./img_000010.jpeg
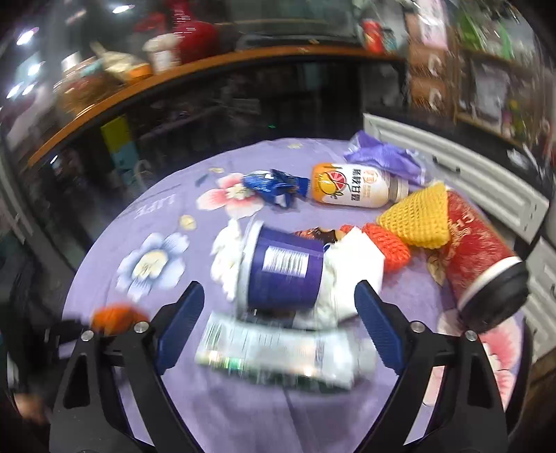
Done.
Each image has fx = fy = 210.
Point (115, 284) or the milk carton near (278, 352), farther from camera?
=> point (115, 284)
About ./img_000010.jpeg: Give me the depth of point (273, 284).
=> 14.8 centimetres
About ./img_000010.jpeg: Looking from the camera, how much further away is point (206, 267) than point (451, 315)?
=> 11.0 centimetres
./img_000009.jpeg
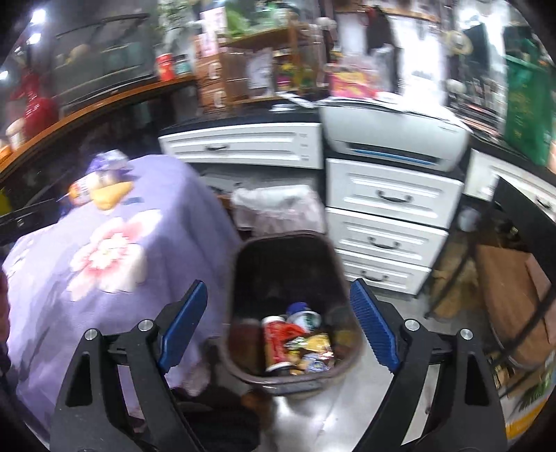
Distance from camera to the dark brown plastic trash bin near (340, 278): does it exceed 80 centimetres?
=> no
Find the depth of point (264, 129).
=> 63.6 centimetres
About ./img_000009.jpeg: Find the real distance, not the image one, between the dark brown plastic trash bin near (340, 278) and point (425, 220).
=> 43.8 centimetres
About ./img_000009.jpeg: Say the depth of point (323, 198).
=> 71.3 centimetres
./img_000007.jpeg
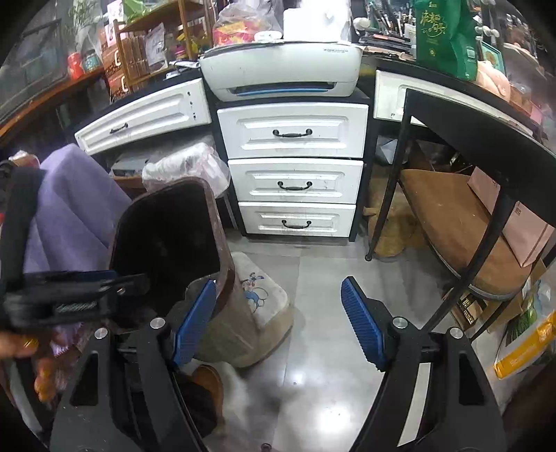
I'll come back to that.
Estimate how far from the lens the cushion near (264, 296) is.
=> 53.3 centimetres
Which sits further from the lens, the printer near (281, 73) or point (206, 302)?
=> the printer near (281, 73)
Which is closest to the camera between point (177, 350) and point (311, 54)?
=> point (177, 350)
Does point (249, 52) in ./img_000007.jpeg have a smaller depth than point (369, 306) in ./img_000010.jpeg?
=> no
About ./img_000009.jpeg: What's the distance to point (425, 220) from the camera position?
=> 56.5 centimetres
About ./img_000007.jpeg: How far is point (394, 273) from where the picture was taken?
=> 76.6 centimetres
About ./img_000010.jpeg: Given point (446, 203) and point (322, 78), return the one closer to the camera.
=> point (446, 203)
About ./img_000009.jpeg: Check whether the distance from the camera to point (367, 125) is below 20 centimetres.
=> no
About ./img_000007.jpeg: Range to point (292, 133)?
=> 55.4 centimetres
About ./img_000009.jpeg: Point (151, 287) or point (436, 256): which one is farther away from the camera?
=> point (436, 256)
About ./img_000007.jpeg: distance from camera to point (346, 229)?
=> 81.0 centimetres
